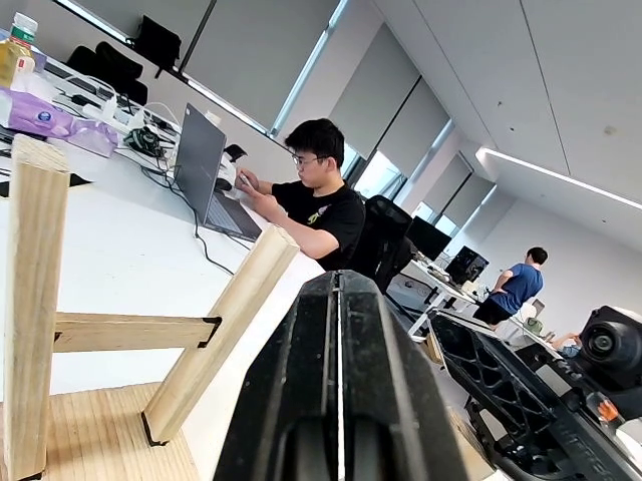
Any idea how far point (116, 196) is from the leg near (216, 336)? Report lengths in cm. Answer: approximately 50cm
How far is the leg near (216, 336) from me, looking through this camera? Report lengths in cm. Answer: approximately 24cm
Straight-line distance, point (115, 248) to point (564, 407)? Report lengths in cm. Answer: approximately 55cm
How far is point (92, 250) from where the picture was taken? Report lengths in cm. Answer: approximately 42cm
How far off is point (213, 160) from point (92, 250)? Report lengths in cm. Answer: approximately 34cm
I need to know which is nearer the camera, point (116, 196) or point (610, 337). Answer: point (610, 337)
